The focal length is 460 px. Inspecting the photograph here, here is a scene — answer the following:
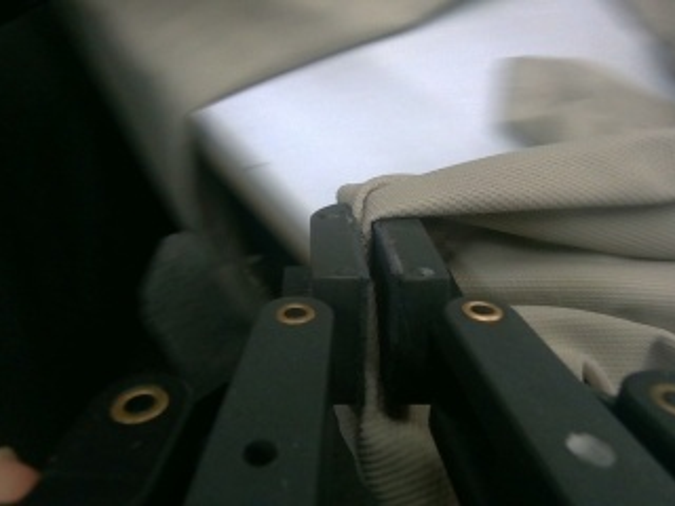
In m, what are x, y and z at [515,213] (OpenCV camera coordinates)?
(0.044, -0.010, 0.113)

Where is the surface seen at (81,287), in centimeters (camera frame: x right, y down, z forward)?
(-13.9, 1.9, 24.5)

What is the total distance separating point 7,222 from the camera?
0.235m

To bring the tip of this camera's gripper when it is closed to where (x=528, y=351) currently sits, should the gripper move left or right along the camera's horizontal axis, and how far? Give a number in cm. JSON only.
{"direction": "right", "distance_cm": 2.0}

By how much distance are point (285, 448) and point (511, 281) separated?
0.089 metres

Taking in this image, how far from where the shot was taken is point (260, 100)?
197 mm

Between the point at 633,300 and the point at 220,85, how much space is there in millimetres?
175

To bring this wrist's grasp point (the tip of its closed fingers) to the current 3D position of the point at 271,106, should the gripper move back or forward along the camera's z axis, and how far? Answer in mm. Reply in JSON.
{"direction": "forward", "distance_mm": 82}

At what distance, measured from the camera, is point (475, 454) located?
0.216ft

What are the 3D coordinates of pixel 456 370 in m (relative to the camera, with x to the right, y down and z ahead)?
(0.017, 0.017, 0.067)

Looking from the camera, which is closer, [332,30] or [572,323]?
[572,323]

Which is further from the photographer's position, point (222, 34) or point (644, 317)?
point (222, 34)

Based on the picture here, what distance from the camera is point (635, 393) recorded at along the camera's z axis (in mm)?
59

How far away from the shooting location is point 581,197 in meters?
0.106

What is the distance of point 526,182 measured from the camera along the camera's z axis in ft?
0.344

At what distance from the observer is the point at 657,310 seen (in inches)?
4.48

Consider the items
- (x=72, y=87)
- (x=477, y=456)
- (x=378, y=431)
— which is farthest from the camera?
(x=72, y=87)

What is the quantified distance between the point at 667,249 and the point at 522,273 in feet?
0.123

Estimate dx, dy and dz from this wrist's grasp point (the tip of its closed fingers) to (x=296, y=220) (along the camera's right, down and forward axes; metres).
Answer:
(-0.021, -0.018, 0.054)

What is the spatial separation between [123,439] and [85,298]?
222 mm

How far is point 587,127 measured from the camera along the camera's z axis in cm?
16.8

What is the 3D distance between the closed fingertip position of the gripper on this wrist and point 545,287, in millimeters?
47

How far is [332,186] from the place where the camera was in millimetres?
172

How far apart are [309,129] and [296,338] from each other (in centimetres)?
13.5

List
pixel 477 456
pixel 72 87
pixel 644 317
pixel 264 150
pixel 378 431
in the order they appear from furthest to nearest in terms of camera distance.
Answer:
pixel 72 87
pixel 264 150
pixel 644 317
pixel 378 431
pixel 477 456

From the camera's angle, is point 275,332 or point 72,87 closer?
point 275,332

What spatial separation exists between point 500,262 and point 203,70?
158mm
